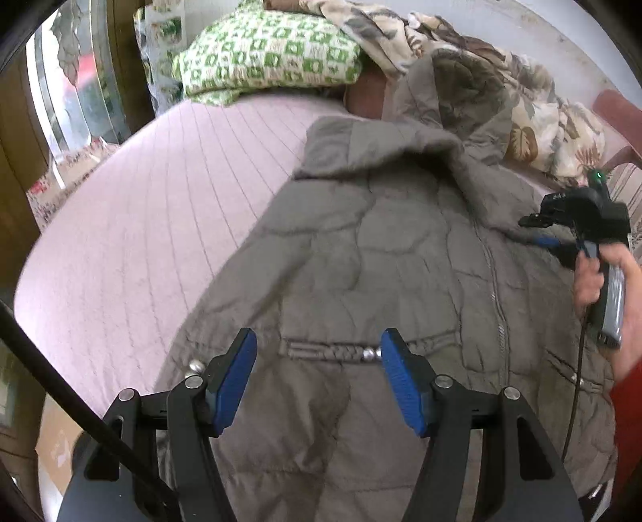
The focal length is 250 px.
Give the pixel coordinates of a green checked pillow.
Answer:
(269, 52)

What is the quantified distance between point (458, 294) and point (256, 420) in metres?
0.188

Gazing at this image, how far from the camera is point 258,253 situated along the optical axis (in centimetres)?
20.9

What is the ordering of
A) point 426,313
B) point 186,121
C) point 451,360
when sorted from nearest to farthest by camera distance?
1. point 451,360
2. point 426,313
3. point 186,121

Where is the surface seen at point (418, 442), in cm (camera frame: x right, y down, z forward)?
(6.5, 11.4, 12.3)

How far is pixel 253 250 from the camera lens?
0.212 m

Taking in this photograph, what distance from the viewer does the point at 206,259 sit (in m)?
0.234

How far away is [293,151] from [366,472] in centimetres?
42.1

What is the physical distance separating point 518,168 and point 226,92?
81.4 cm

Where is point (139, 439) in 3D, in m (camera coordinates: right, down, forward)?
(-0.054, 0.051, 0.045)

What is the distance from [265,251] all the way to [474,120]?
1.780 ft

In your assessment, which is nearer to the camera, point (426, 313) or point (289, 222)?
point (426, 313)

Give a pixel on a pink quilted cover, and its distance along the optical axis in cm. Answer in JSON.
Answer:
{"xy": [160, 209], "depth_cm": 27.8}

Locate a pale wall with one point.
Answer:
(562, 48)

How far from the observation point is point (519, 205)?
0.297 m

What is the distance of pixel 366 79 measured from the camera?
477mm

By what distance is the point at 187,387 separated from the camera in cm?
6.6

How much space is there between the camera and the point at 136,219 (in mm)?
266

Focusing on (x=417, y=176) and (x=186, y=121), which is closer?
(x=417, y=176)

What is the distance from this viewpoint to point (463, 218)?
0.899 feet
